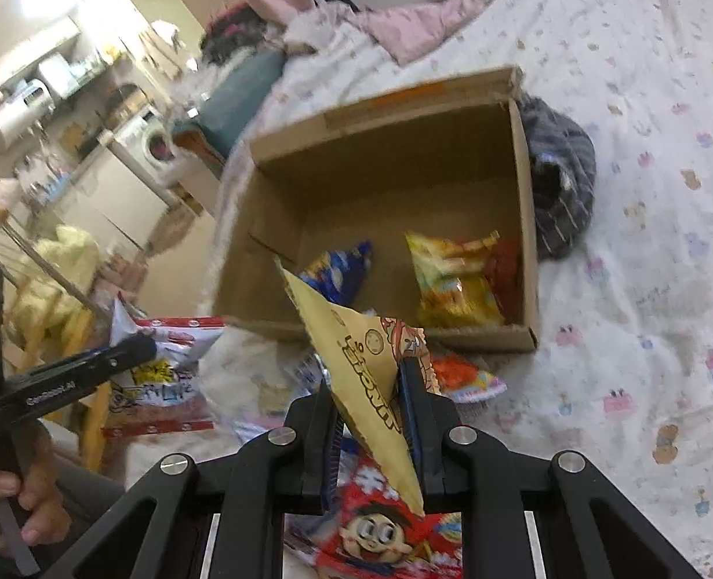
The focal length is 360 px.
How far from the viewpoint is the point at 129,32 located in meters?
1.964

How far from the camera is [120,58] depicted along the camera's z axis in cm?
205.2

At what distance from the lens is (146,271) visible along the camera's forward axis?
2.177 meters

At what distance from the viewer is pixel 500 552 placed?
4.3cm

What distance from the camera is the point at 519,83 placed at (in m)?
0.231

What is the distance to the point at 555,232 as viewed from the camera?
272 mm

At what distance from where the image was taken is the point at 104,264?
1.915 metres

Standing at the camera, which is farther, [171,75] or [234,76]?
[171,75]

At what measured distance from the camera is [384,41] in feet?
2.417

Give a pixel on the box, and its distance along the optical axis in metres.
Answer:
(386, 123), 0.287 metres

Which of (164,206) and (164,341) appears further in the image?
(164,206)

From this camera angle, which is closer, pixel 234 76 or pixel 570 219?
pixel 570 219

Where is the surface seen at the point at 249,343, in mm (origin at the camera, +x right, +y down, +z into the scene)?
(-126, 63, 407)

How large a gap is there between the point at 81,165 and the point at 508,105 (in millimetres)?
2815

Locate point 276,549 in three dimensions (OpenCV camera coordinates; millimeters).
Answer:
(-14, 45, 49)

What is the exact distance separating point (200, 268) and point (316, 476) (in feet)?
6.134

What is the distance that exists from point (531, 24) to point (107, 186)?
2723mm

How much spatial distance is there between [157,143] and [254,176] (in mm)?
2790
